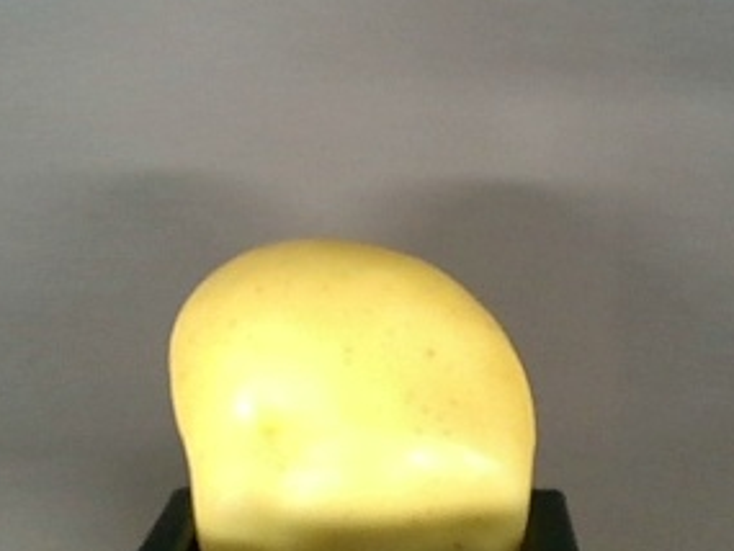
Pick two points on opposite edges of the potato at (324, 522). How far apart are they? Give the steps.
Real size ~ 4.7 cm
Edge pixels: (195, 531), (526, 509)
Size in the image = sqrt((526 - 195)**2 + (531 - 509)**2) = 332 px
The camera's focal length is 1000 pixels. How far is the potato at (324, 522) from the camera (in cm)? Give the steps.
Distance from the camera = focal length * real size / size in the image = 1000 * 4.7 / 332 = 14.2 cm
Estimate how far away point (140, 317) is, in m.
0.213
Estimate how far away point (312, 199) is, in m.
0.206
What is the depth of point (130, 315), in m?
0.213
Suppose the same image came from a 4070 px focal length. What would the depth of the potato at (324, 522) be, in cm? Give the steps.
Distance from the camera = focal length * real size / size in the image = 4070 * 4.7 / 332 = 57.6 cm
